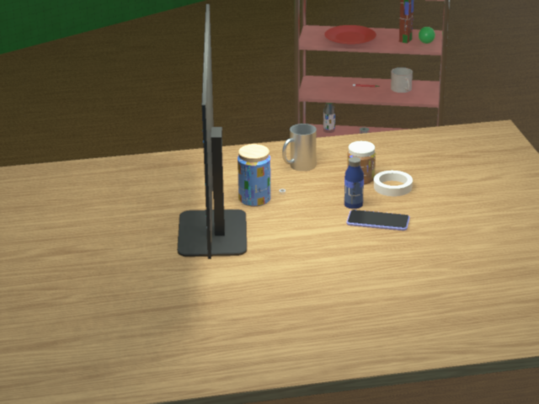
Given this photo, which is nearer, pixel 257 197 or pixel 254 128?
pixel 257 197

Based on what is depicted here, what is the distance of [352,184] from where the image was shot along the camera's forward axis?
3.328 metres

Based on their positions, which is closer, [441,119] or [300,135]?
[300,135]

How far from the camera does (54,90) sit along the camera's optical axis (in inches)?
236.16

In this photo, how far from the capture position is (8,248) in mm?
3206

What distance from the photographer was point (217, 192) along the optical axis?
10.402 feet

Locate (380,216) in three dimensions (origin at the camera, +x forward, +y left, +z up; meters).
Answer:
(3.309, -0.279, -0.037)

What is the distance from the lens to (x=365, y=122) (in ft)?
18.570

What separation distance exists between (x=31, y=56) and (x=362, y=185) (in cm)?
338.6

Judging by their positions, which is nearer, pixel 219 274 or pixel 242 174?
pixel 219 274

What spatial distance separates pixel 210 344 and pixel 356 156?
2.690 ft

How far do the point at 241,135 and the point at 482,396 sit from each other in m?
1.982

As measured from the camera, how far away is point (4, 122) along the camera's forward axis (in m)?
5.701

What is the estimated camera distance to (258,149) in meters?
3.349

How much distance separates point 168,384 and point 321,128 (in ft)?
9.792

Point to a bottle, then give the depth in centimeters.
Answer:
[354,184], 332.7 centimeters

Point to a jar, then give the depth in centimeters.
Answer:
(365,158), 343.8 centimeters

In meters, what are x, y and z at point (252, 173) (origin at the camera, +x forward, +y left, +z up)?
(3.327, 0.044, 0.072)

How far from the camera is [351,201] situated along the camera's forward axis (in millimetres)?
3352
